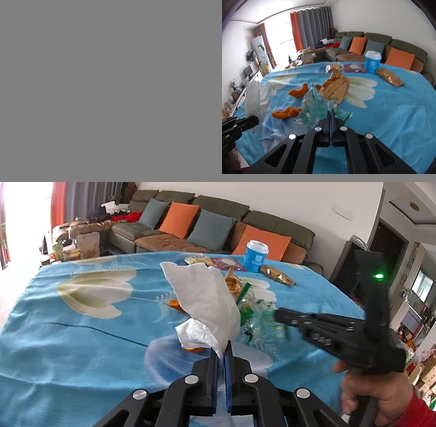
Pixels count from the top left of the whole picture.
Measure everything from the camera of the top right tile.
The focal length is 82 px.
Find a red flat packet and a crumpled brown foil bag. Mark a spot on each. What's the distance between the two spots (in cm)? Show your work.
Red flat packet: pixel (354, 68), depth ≈ 29.7 cm
Crumpled brown foil bag: pixel (335, 87), depth ≈ 19.2 cm
Difference in the image plane ≈ 11.5 cm
Depth difference = 29.7 - 19.2 = 10.5 cm
Total distance = √(difference in the image plane² + depth difference²) = √(11.5² + 10.5²) = 15.6 cm
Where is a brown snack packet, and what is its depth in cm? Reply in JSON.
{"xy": [389, 77], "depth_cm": 21.3}
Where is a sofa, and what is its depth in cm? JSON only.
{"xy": [375, 40], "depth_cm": 116.2}
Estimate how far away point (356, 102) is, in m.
0.178
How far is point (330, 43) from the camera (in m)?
2.485
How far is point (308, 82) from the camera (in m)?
0.264
